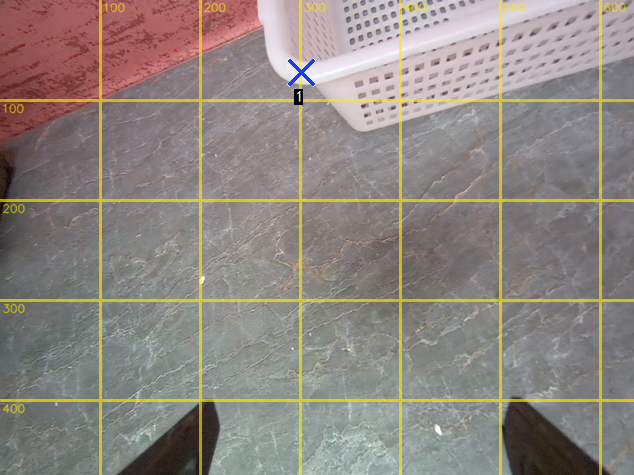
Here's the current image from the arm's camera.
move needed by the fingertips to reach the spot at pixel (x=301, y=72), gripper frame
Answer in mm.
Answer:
Left 31 millimetres, up 99 millimetres, forward 143 millimetres
